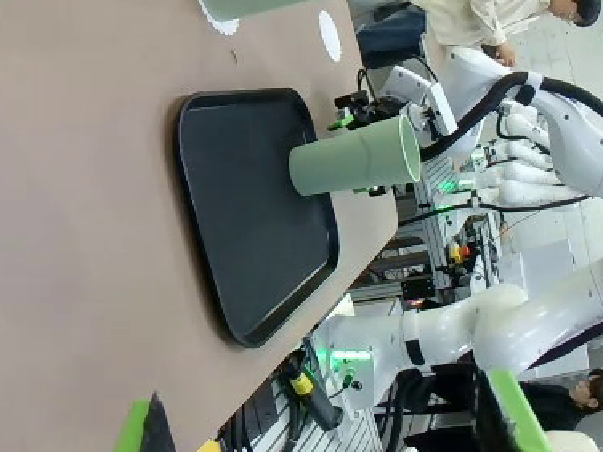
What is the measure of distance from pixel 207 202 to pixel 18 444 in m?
0.30

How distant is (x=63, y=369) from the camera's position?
361 mm

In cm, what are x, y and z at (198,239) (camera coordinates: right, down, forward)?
(-9.7, 1.3, 53.7)

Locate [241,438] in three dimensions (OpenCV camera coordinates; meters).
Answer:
(-0.086, 0.299, 0.779)

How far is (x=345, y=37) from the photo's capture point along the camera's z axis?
3.668 feet

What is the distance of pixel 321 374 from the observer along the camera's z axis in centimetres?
100.2

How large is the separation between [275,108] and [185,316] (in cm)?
34.2

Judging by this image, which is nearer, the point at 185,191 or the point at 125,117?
the point at 125,117

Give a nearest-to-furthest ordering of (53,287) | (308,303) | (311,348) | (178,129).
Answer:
(53,287), (178,129), (308,303), (311,348)

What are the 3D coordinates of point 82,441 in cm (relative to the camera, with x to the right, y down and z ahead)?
(-15.1, 14.9, 36.3)

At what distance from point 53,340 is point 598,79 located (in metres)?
4.77

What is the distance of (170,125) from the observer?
524 mm

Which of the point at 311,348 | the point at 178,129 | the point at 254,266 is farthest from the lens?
the point at 311,348

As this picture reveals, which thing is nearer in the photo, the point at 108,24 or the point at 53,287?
the point at 53,287

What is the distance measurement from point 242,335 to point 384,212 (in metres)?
0.64

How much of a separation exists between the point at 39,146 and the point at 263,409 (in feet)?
1.96

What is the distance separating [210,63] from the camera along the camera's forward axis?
60.9 centimetres

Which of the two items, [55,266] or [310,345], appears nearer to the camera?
[55,266]

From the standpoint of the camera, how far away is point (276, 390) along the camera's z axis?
916 mm

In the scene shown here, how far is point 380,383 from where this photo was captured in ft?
3.60

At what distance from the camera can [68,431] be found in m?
0.35

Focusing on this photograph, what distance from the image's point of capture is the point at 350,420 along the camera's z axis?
1.15 m

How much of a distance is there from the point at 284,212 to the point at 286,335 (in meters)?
0.15
